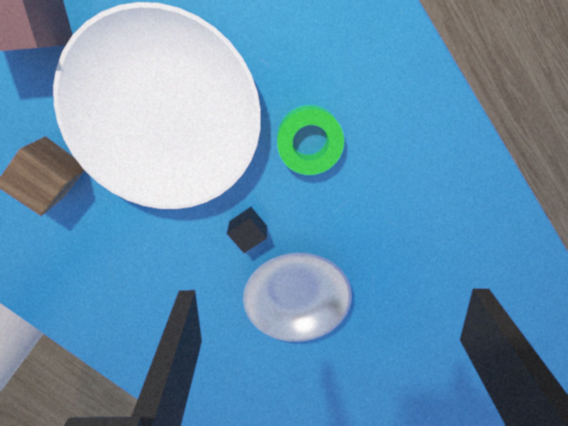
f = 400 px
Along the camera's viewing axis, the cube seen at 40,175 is 12.8 inches out.
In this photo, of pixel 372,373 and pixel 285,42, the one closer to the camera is pixel 285,42.
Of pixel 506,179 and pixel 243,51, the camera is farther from pixel 506,179.
